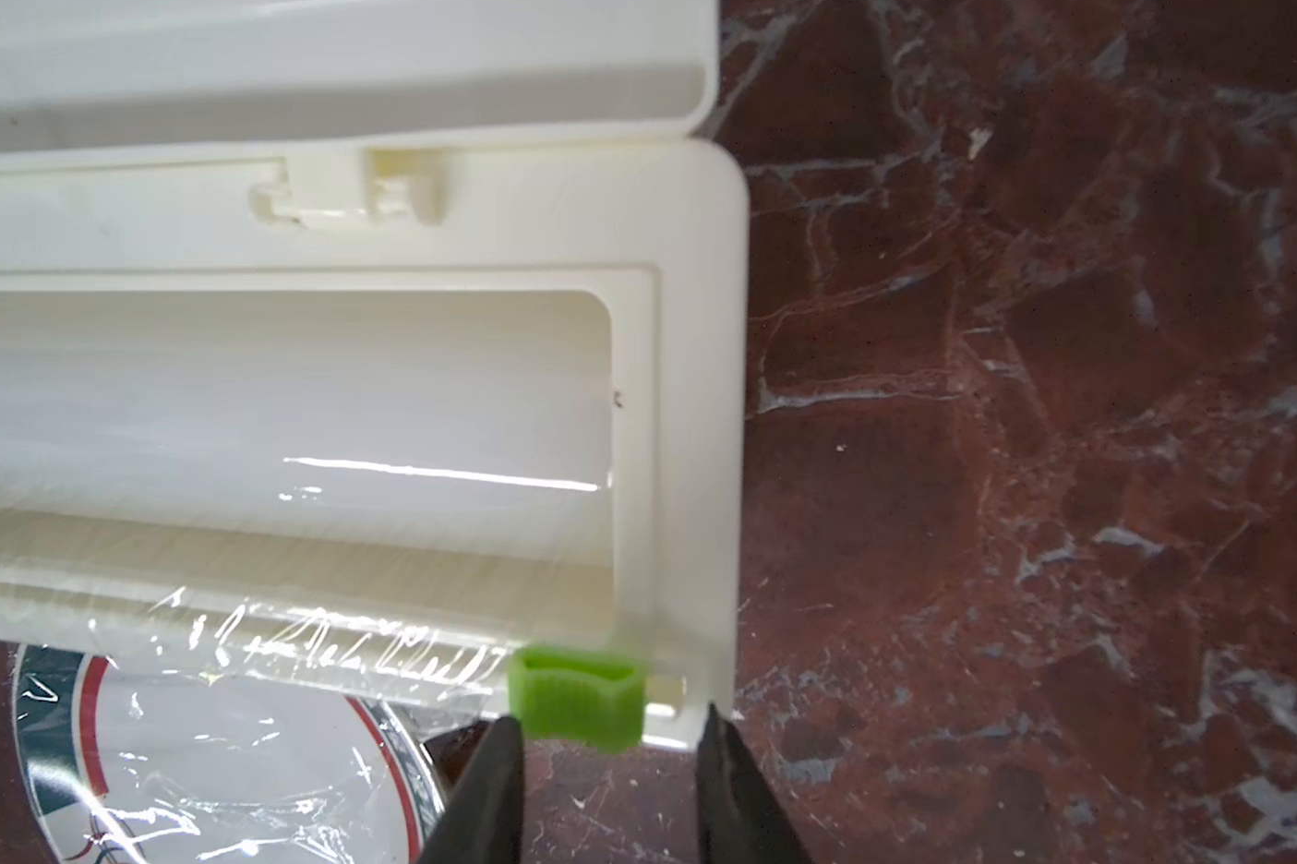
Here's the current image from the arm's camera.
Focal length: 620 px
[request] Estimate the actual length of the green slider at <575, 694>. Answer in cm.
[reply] Roughly 2.3 centimeters.
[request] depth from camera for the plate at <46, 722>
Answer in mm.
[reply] Depth: 237 millimeters.
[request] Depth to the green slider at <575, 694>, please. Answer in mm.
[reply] Roughly 98 millimeters from the viewpoint.
